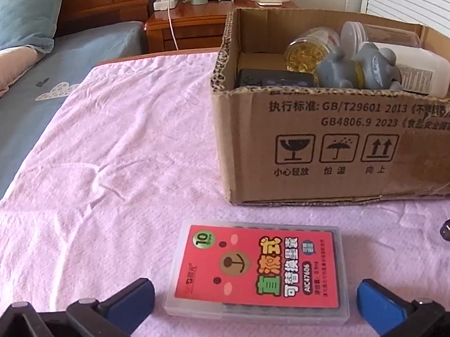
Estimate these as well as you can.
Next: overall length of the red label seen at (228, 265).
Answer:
Approx. 8 centimeters
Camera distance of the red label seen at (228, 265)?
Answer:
Approx. 15 centimeters
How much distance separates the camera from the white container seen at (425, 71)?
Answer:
Approx. 24 centimeters
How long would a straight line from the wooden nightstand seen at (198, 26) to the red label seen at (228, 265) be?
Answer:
Approx. 82 centimeters
